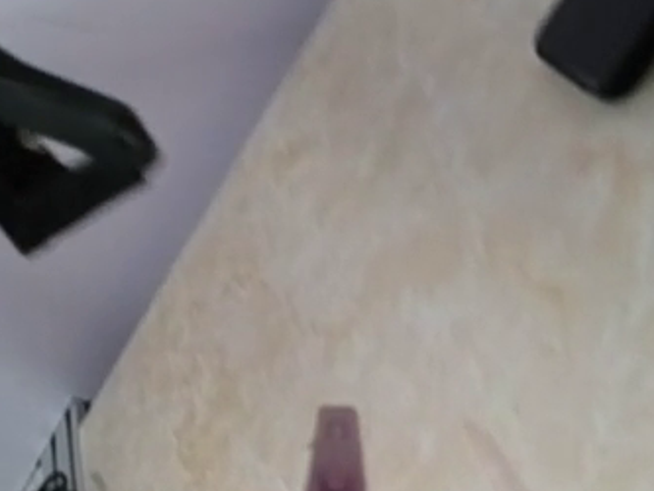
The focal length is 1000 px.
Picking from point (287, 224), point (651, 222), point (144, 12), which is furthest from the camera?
point (144, 12)

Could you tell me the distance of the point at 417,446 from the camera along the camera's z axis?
41.8cm

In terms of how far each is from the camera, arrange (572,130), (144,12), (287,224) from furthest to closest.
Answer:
(144,12) > (287,224) > (572,130)

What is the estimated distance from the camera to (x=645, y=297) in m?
0.344

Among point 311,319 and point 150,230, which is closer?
point 311,319

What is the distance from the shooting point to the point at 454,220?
469 millimetres

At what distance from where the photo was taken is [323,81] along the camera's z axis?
686mm

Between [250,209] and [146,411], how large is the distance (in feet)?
0.534

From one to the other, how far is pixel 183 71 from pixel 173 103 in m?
0.026

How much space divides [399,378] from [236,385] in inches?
6.66

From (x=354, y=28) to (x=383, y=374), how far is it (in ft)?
0.975

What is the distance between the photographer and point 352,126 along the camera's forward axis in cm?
61.2

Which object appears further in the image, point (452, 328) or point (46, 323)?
point (46, 323)

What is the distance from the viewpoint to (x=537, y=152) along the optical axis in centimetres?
43.6

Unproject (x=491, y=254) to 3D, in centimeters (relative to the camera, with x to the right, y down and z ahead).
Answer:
(7.2, 0.4, 43.2)

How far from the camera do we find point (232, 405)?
586 mm

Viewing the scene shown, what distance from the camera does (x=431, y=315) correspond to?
1.486 feet

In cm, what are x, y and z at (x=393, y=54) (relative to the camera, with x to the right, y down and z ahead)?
(4.0, -11.6, 60.5)

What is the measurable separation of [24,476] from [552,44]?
660 mm

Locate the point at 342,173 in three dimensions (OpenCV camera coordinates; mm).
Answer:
(9, -43, 595)

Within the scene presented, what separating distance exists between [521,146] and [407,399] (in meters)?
0.125

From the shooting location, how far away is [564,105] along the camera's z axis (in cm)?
43.4

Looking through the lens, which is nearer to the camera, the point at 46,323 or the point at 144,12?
the point at 144,12
